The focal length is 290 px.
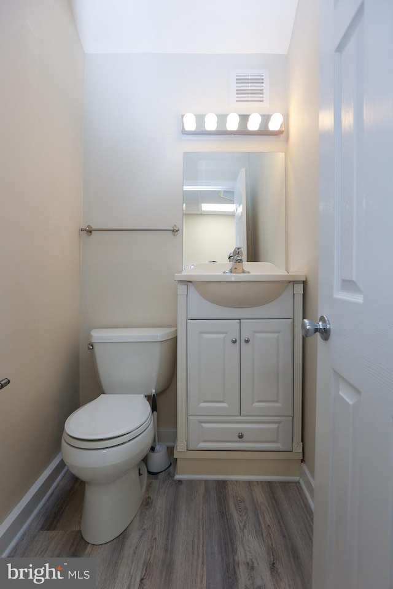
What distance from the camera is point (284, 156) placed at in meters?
1.75

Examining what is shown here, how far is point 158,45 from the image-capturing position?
171 cm

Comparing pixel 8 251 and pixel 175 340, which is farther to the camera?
pixel 175 340

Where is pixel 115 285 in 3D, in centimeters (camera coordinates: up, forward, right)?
(6, 176, -50)

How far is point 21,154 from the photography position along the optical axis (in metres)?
1.16

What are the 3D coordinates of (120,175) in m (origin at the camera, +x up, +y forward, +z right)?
(0.74, 1.77, -0.47)

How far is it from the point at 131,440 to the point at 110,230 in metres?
1.20

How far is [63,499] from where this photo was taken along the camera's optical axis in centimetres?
130

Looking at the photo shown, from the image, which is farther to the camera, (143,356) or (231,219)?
(231,219)

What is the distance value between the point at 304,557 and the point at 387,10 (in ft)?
4.85

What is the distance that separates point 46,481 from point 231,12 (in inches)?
103

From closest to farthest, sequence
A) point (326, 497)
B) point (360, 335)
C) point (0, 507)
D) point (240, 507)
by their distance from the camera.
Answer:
point (360, 335)
point (326, 497)
point (0, 507)
point (240, 507)

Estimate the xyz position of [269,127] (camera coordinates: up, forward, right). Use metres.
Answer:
(1.00, 1.71, 0.44)

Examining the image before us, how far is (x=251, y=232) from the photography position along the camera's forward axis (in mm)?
1748

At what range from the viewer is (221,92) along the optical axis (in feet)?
5.75

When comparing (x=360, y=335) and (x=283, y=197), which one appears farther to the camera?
(x=283, y=197)

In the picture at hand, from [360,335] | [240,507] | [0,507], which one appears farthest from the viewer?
[240,507]

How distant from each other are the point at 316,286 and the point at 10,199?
1.30 m

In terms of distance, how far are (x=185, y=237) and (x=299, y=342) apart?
90 centimetres

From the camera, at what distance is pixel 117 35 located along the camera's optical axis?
5.49 ft

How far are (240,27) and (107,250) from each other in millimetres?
1504

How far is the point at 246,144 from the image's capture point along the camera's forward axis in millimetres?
1761

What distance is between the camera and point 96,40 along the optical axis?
1.70m
